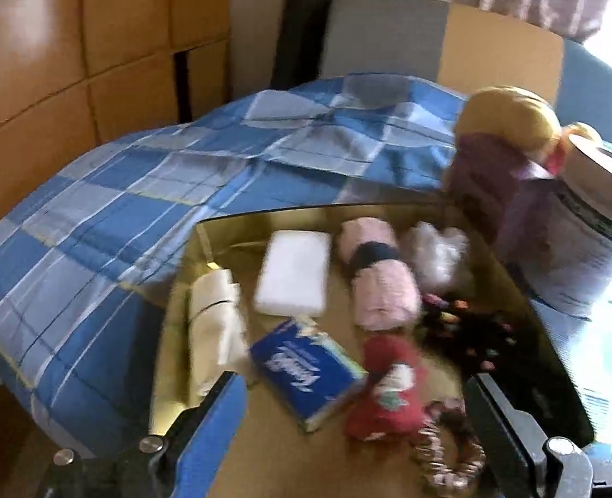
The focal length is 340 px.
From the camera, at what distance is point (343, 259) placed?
0.318 m

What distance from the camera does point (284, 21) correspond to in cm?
102.0

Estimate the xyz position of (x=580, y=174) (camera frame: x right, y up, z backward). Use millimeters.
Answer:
(249, 79, -228)

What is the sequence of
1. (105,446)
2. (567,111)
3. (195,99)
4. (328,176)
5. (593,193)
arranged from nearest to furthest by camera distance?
1. (105,446)
2. (593,193)
3. (328,176)
4. (567,111)
5. (195,99)

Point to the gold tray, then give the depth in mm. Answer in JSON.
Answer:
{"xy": [227, 493], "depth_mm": 172}

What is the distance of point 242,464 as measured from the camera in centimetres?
18.9

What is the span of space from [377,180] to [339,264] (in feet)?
0.643

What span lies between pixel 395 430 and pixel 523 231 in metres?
0.255

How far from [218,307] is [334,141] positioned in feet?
1.379

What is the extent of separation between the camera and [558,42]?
2.189 feet

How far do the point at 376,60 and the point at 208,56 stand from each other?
674mm

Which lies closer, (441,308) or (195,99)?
(441,308)

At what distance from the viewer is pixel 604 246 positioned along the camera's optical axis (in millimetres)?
222

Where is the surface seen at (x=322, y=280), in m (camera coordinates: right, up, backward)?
(0.014, -0.027, -0.288)

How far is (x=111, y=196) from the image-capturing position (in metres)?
0.486

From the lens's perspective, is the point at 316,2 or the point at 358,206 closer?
the point at 358,206

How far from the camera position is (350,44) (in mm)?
920

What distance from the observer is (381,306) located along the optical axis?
0.801 ft
